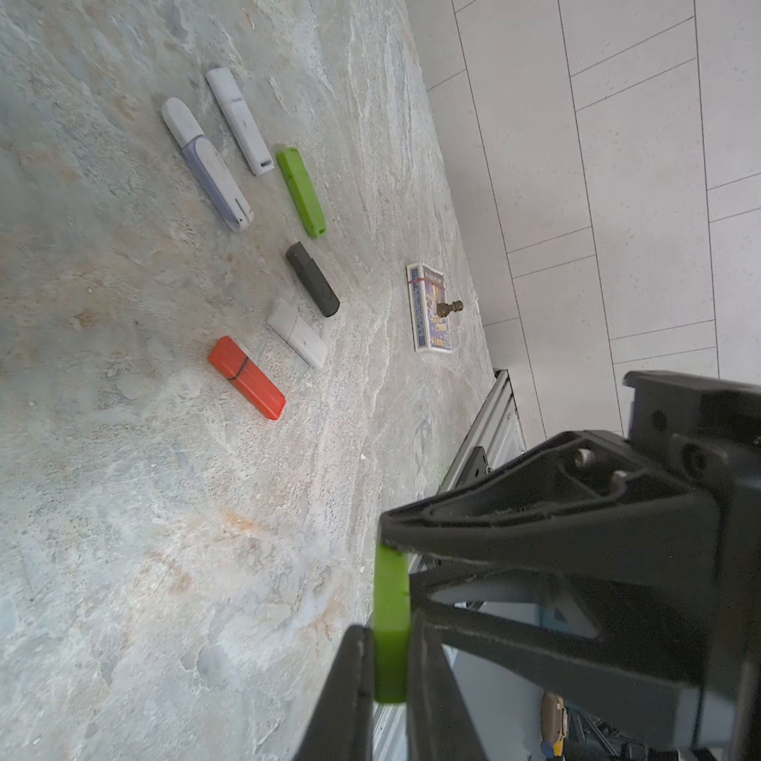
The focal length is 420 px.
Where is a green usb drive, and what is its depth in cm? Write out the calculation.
Location: (389, 592)
Edges: (390, 548), (390, 703)
Span in pixels = 703 - 548 = 155 px
Real span ≈ 3.6 cm
Depth = focal length * real span / span in pixels = 420 * 3.6 / 155 = 9.8 cm
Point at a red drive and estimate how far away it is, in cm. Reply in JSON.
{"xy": [245, 377], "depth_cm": 24.2}
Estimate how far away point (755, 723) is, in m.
0.106
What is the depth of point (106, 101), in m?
0.197
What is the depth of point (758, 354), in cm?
58.0
